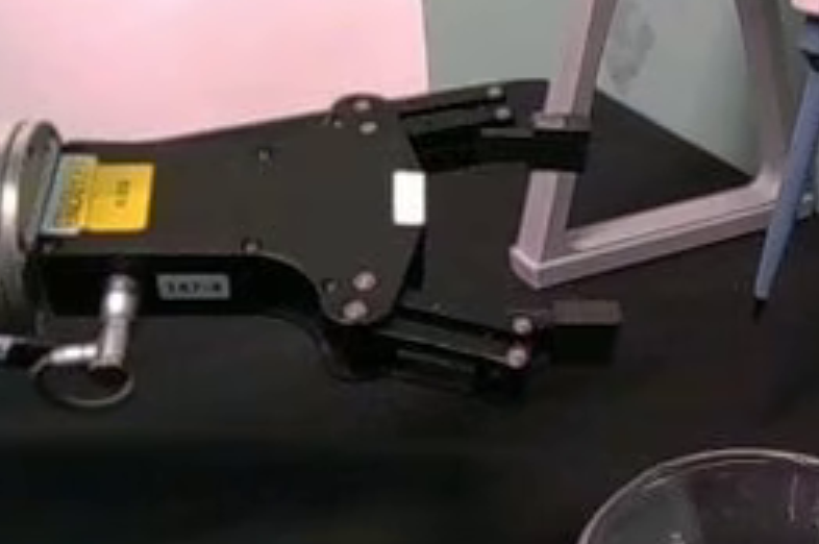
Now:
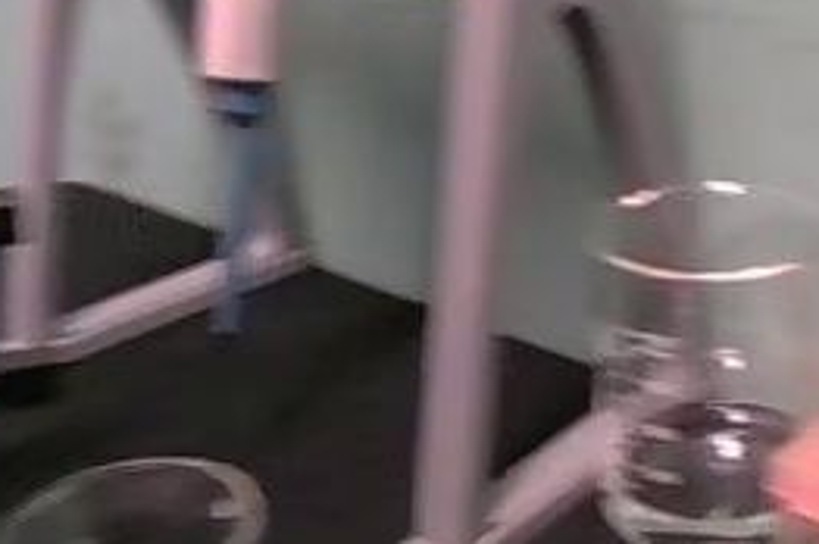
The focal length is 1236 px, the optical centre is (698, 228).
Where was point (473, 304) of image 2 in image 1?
out of view
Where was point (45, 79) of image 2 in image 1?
out of view
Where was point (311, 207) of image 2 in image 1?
out of view
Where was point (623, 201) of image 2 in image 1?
out of view
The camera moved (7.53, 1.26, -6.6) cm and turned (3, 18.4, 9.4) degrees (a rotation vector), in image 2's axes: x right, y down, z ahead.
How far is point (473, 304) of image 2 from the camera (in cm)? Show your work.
In image 1: out of view, so can't triangulate
Depth ≈ 41.4 cm
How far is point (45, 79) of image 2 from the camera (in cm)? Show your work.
In image 1: out of view, so can't triangulate
Depth ≈ 55.7 cm
